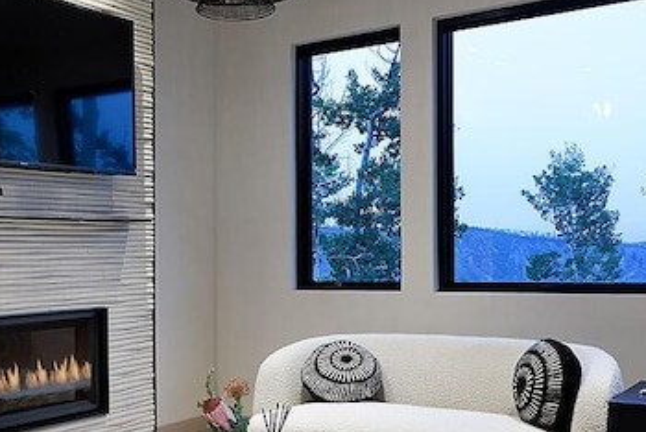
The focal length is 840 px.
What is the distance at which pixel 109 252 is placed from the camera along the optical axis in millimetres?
4015

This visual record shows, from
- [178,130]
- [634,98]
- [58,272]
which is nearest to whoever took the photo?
[58,272]

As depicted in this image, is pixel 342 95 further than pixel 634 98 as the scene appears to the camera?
Yes

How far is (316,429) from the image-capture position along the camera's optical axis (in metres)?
3.73

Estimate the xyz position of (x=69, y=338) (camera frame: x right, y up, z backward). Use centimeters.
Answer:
(-119, -57, -385)

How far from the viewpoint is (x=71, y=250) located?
3.82 meters

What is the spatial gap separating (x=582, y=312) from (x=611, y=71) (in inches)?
50.9

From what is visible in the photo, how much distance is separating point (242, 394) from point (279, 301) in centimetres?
271

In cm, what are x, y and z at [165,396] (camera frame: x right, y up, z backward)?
(-98, -112, -512)

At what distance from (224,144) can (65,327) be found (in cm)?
213

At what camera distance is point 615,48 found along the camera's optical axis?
451 centimetres

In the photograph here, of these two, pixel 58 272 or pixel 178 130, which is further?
pixel 178 130

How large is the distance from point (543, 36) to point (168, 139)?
2306 mm

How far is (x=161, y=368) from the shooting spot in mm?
5098

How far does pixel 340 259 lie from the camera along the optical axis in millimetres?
5328

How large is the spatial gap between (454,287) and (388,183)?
77 cm

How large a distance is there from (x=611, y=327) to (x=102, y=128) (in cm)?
272

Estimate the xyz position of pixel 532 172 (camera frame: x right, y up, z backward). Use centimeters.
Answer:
(117, 24, -474)

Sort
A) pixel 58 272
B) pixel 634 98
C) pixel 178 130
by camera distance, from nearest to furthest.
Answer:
pixel 58 272 < pixel 634 98 < pixel 178 130

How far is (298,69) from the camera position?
550cm

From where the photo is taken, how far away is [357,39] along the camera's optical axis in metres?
5.28

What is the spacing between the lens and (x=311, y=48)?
5.47 meters
